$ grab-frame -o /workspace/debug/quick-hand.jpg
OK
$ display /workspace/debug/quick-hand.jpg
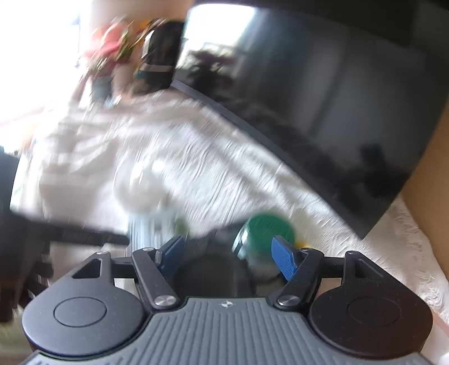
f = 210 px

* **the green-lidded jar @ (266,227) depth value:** 252 mm
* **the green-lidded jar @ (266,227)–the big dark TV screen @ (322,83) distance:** 227 mm
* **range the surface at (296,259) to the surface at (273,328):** 52 mm
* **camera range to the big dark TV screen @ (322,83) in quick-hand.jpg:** 263 mm
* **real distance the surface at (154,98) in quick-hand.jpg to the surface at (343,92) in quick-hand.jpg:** 648 mm
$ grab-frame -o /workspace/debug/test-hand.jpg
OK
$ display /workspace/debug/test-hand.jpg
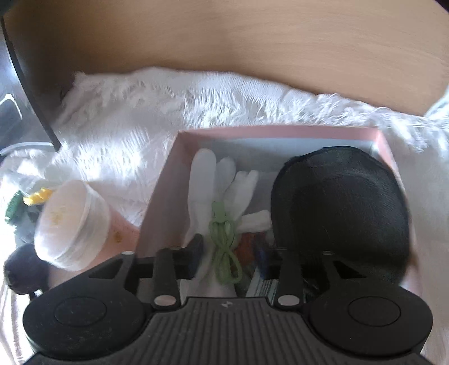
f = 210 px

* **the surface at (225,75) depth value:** 205 mm
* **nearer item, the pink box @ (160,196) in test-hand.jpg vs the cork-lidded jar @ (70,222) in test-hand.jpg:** the cork-lidded jar
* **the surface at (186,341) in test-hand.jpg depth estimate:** 41 mm
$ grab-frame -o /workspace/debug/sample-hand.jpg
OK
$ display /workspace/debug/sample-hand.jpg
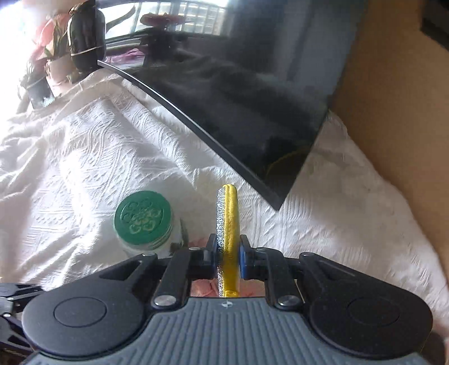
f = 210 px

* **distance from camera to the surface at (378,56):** 150 mm
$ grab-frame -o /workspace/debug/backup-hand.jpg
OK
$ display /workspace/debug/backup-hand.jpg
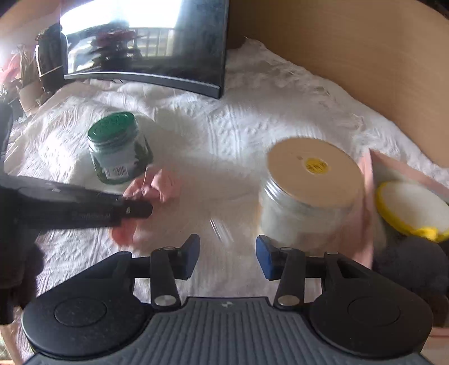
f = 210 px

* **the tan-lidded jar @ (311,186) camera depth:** 127 mm
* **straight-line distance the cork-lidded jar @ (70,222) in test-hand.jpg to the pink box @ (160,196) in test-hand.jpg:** 76 mm
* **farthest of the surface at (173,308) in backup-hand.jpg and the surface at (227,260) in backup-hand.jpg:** the surface at (227,260) in backup-hand.jpg
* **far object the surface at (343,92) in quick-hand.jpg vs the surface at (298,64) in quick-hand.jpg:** the surface at (298,64) in quick-hand.jpg
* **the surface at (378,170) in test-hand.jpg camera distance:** 121 mm
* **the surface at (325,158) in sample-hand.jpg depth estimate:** 230 mm
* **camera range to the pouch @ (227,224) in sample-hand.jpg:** 121 mm
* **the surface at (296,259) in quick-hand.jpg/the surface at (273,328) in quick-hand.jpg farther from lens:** the surface at (296,259) in quick-hand.jpg
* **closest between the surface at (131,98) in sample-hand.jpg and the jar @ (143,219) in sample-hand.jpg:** the jar @ (143,219) in sample-hand.jpg
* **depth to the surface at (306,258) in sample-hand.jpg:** 84 mm
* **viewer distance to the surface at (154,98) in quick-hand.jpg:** 681 mm
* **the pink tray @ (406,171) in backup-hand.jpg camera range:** 193 mm
